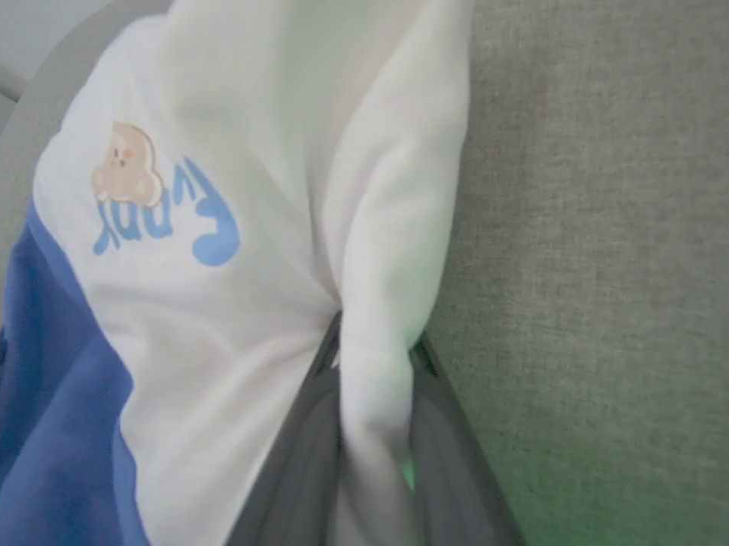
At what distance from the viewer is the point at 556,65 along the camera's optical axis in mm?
114

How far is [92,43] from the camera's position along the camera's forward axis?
1.125ft

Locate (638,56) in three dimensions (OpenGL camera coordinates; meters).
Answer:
(0.081, 0.064, -0.105)

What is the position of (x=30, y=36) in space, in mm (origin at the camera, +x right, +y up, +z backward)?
(-557, 395, -603)

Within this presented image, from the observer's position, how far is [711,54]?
0.311ft

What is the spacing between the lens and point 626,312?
0.09 metres

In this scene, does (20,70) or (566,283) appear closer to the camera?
(566,283)

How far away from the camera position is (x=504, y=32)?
127 millimetres

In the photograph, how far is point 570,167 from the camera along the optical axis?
10.4 cm

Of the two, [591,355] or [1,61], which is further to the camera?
[1,61]

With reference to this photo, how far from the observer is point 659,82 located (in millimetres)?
100

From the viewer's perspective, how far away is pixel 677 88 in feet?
0.32

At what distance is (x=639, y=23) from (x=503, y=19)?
43mm

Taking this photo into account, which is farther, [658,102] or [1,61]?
[1,61]

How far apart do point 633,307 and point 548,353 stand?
2.4 cm

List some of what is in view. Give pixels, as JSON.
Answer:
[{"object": "garment", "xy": [235, 303]}]

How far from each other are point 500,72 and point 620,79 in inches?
1.43
